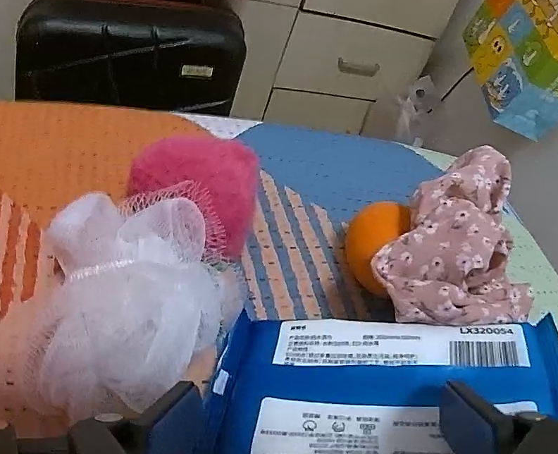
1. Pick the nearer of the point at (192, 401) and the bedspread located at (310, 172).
The point at (192, 401).
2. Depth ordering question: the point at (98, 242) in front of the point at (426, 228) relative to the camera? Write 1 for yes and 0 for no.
1
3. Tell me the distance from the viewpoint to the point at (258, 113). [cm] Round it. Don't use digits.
One hundred fifteen centimetres.
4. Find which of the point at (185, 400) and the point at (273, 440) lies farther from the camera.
The point at (273, 440).
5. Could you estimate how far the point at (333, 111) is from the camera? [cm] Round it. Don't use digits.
One hundred twenty centimetres.
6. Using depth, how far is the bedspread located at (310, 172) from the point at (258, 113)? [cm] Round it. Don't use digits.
Eighty-seven centimetres.
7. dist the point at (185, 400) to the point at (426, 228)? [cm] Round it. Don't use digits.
Eleven centimetres.
